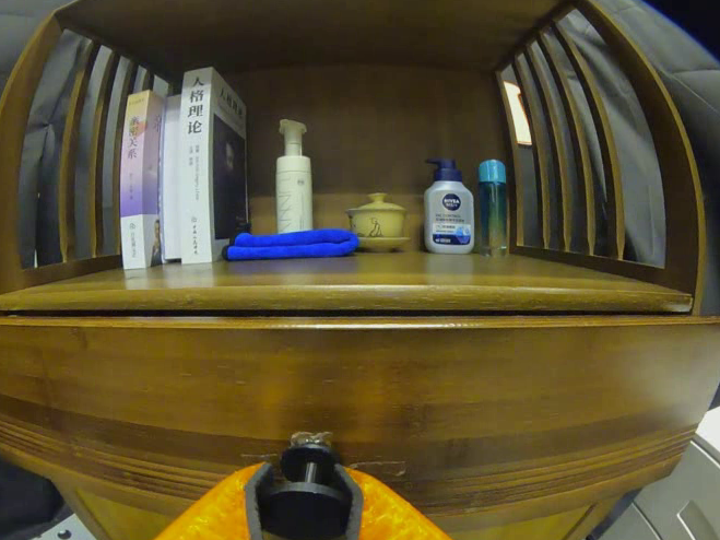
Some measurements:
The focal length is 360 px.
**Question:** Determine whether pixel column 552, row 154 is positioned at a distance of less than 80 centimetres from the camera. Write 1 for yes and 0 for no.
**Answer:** 1

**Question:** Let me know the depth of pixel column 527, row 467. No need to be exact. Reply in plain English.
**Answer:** From where the picture was taken, pixel column 527, row 467 is about 15 centimetres away.

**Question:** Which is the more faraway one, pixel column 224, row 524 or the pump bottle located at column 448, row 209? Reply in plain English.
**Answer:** Between pixel column 224, row 524 and the pump bottle located at column 448, row 209, the object deeper in the scene is the pump bottle located at column 448, row 209.

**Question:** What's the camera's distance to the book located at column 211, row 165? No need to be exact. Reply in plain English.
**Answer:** From where the picture was taken, the book located at column 211, row 165 is about 35 centimetres away.

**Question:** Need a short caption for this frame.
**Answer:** A gripper with orange fingers faces a wooden cabinet with a shelf of books, toiletries and a lidded cup above a drawer.

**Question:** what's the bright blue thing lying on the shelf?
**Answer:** a folded cloth

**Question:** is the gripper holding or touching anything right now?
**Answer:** It seems to be at the small knob on the drawer front, though it's hard to tell whether it's actually touching it.

